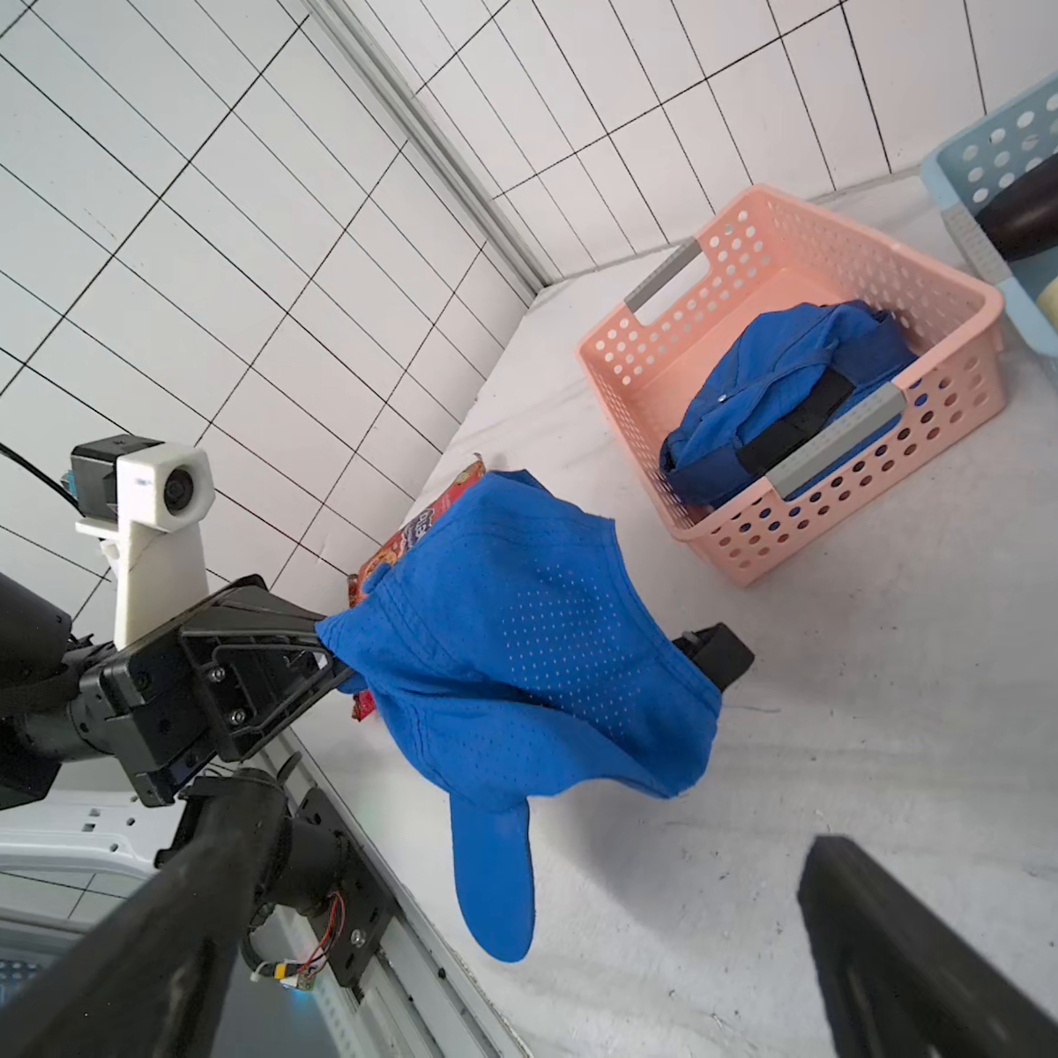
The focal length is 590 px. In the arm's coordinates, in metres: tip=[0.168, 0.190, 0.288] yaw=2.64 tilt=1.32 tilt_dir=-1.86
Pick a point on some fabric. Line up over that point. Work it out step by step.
Fabric: at (502, 718)
Spot straight below the gripper: (936, 1056)
Offset right in the picture: about -0.058 m
Offset up in the picture: about 0.069 m
Picture right, in the arm's axes = (cos(yaw), sin(yaw)) = (cos(2.64), sin(2.64)) = (-0.877, 0.481)
Picture up, in the arm's axes = (-sin(yaw), cos(yaw)) = (-0.481, -0.877)
Move = offset right * picture right + offset up * picture up = -0.058 * (-0.877, 0.481) + 0.069 * (-0.481, -0.877) = (0.018, -0.088) m
New position = tip + move = (0.168, 0.190) + (0.018, -0.088) = (0.186, 0.102) m
Length of the move = sqrt(0.018^2 + (-0.088)^2) = 0.090 m
Lined up before moving (within 0.02 m)? 0.090 >= 0.02, so no
